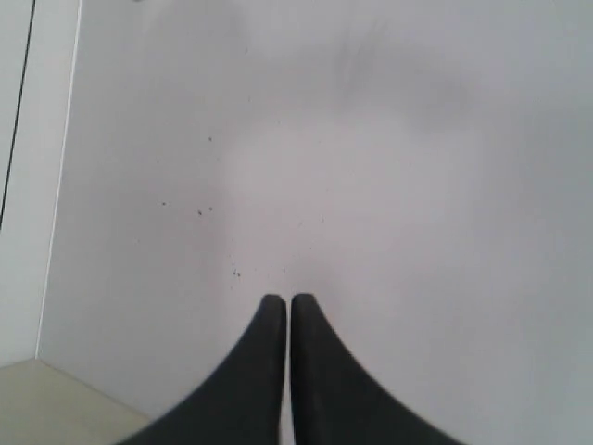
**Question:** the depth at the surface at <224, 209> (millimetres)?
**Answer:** 861 millimetres

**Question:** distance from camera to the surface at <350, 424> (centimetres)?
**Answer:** 6.4 centimetres

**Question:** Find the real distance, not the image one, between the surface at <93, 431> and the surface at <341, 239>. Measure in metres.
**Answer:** 0.591 metres

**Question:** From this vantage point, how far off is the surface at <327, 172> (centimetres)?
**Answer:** 76.5 centimetres

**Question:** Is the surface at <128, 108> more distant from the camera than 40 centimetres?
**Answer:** yes

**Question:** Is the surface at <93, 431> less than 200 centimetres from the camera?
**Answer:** yes

